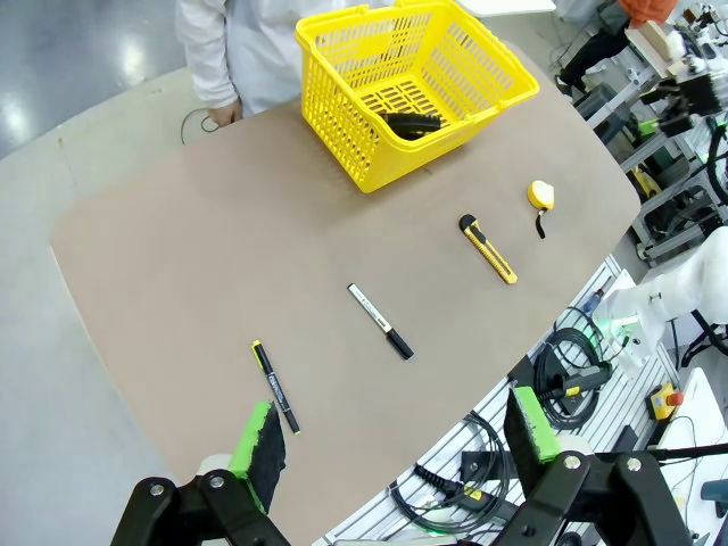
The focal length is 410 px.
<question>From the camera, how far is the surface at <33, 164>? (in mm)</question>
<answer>Approximately 1300 millimetres.</answer>
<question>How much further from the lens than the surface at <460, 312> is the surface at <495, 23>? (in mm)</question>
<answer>Approximately 2006 millimetres.</answer>
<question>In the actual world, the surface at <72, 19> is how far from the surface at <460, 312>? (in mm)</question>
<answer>Approximately 2588 millimetres.</answer>
